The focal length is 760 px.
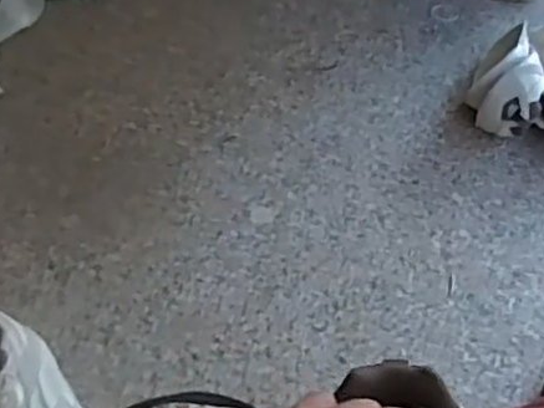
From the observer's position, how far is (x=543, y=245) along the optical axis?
1.039 m

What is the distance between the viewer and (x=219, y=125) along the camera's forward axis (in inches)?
47.62

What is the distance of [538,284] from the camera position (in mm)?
997

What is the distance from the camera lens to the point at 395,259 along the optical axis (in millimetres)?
1033

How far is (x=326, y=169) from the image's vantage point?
1142mm

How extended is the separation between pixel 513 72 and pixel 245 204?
447 mm

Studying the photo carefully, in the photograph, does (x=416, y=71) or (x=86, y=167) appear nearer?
(x=86, y=167)

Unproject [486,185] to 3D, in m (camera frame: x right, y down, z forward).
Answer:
(0.326, -0.026, 1.117)

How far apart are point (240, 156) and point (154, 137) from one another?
0.449ft

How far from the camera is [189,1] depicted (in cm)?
139.7

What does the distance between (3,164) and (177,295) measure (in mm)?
355

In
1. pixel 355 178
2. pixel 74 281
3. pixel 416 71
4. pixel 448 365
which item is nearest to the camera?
pixel 448 365

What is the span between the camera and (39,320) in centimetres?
99.2

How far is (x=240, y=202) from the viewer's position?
110.5cm

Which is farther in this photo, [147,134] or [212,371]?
[147,134]

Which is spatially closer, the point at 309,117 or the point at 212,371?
the point at 212,371

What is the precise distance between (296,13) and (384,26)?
0.165 meters

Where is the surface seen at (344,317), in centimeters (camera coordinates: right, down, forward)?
(9.5, 14.3, 97.7)

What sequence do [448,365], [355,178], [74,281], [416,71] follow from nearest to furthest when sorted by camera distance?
[448,365], [74,281], [355,178], [416,71]

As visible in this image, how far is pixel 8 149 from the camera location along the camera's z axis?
1.185m

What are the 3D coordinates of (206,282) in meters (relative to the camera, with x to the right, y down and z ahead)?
(-0.079, 0.099, 1.017)

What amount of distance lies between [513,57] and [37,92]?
755 millimetres

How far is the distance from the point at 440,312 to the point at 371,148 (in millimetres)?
304
